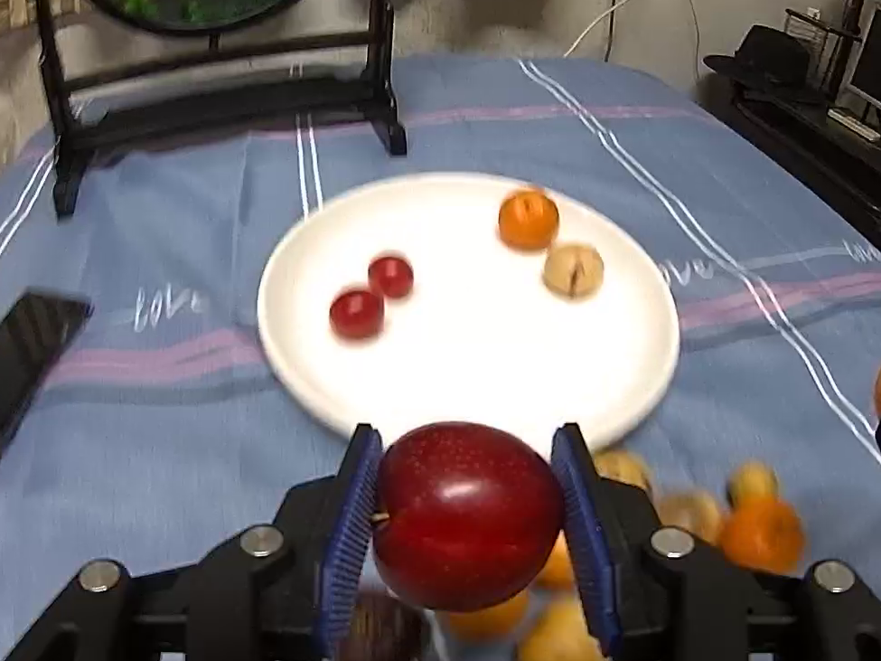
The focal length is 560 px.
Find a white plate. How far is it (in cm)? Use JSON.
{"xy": [482, 344], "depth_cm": 33.6}
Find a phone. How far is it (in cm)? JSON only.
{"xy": [10, 344], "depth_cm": 28.5}
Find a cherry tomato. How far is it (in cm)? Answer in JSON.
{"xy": [356, 315], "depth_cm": 31.3}
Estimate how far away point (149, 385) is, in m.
0.287
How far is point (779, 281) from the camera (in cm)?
40.2
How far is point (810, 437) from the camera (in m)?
0.295
